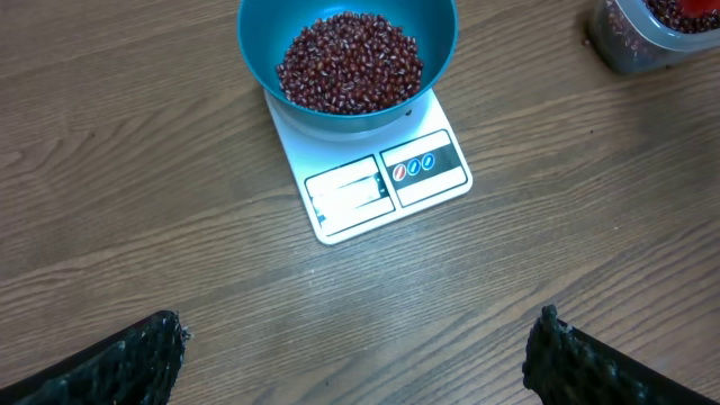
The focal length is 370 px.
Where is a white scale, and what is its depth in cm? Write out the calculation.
Pixel: (378, 176)
Endpoints: (292, 171), (443, 114)
Apparent size = sqrt((443 - 292)^2 + (171 - 114)^2) = 161 px
Physical size ≈ 15.0 cm
Distance from the camera = focal length * physical size / apparent size = 370 * 15.0 / 161 = 34.5 cm
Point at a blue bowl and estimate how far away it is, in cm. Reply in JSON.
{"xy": [273, 20], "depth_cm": 31.2}
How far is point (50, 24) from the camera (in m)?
0.390
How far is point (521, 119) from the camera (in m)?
0.370
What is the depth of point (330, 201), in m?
0.324
